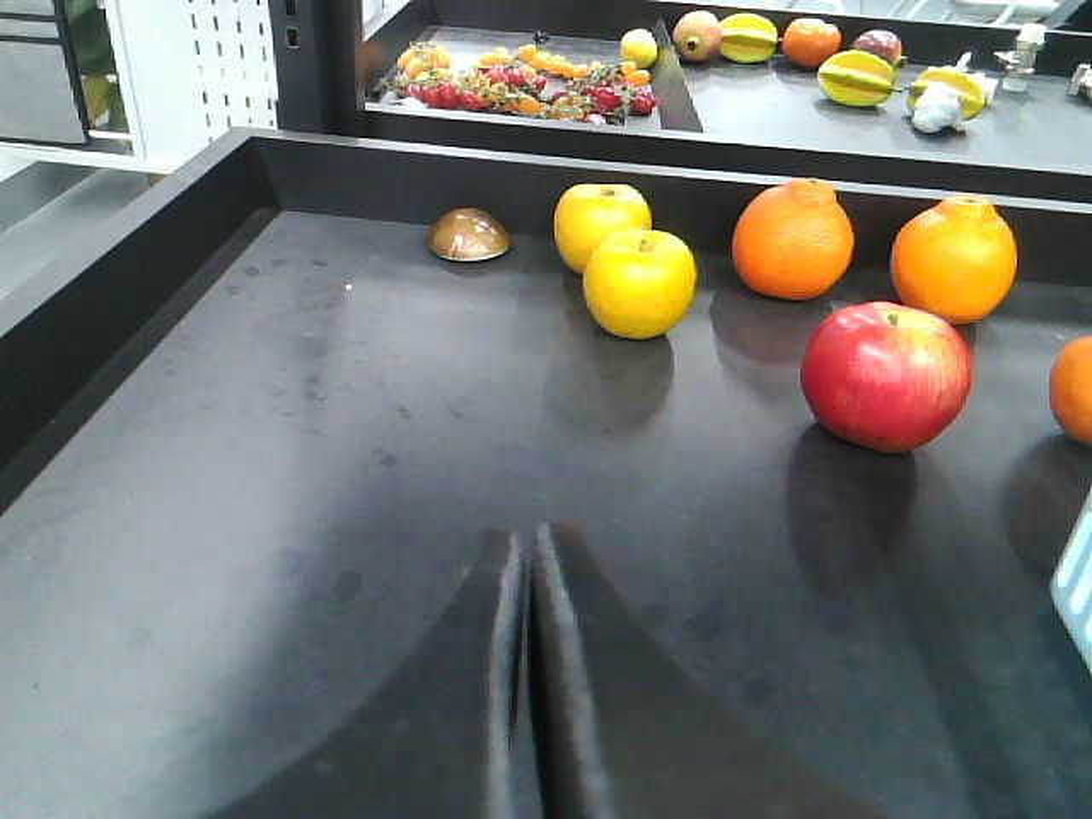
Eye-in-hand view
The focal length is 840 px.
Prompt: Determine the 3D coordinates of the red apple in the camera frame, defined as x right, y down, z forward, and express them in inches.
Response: (8.2, -0.1, 19.7)

